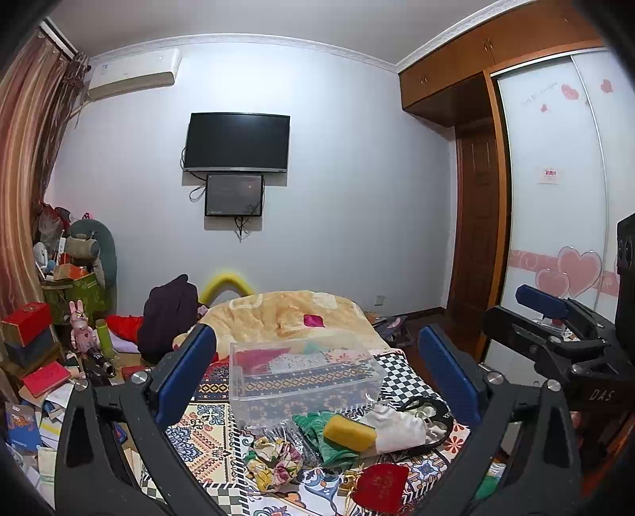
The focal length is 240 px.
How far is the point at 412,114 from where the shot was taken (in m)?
1.967

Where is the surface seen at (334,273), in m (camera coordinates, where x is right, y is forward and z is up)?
(0.128, 1.944, -0.138)

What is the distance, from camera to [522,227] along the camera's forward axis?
1017 millimetres

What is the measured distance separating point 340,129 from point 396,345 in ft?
5.747

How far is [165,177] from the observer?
1422 millimetres

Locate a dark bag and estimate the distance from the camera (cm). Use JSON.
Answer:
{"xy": [167, 314], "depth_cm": 84.5}

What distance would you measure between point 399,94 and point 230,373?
252.6cm

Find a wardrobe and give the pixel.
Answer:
[556, 199]

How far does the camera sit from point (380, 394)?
0.406 metres

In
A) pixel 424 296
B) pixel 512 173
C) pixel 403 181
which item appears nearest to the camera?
pixel 512 173

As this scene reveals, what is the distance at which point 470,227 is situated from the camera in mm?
2024

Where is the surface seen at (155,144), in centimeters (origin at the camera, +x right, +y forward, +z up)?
(-118.4, 134.9, 81.3)

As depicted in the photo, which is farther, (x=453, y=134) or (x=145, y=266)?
(x=453, y=134)

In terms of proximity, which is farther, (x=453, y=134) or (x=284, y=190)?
(x=453, y=134)

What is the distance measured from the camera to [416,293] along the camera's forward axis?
2.276 meters

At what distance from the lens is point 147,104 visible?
49.28 inches

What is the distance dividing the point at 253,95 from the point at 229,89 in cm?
19.3

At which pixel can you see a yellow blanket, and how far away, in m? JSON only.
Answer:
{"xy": [290, 314], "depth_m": 0.981}

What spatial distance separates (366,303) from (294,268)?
735 millimetres

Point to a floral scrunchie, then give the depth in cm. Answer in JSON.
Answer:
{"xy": [274, 463], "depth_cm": 22.2}

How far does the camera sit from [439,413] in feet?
0.949

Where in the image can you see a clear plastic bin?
(306, 377)

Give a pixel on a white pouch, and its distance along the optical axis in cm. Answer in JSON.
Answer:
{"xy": [395, 425], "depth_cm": 26.5}
